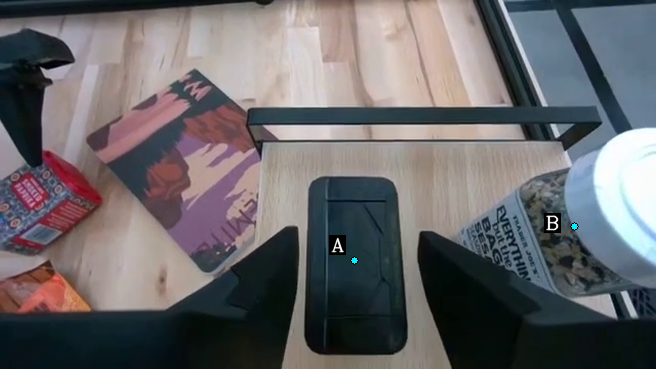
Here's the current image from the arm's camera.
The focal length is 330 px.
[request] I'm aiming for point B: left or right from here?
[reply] Right
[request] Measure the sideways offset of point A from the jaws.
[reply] 0.3 centimeters left
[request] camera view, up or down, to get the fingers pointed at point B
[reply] Up
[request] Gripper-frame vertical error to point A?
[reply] 0.3 centimeters down
